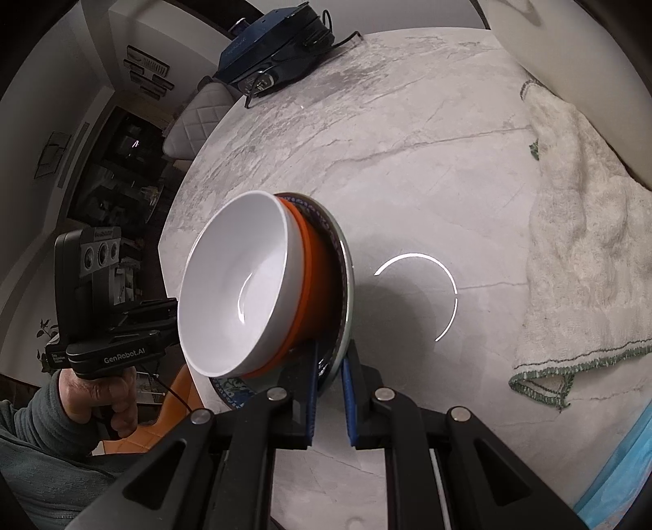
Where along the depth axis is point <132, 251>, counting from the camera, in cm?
361.0 cm
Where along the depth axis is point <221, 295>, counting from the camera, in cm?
17.5 cm
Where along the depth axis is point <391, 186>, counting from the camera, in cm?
22.6 cm
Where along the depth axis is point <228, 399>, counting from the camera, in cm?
14.2 cm
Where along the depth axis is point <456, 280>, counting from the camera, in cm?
17.1 cm
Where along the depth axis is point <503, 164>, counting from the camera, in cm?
16.1 cm
